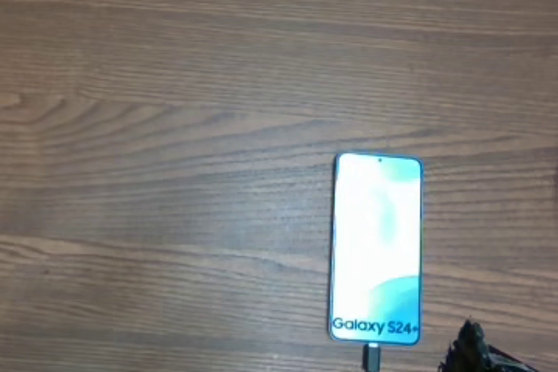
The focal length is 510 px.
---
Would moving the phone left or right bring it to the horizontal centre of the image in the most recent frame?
left

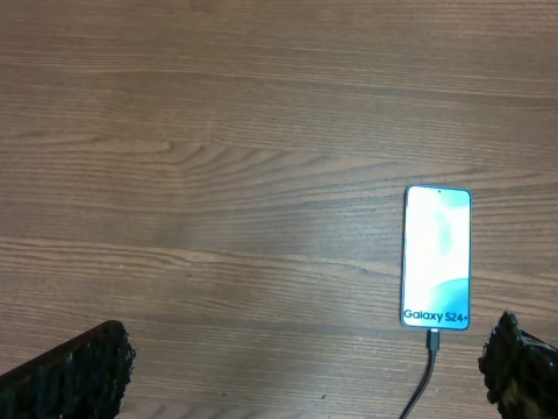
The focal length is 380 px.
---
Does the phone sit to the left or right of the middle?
right

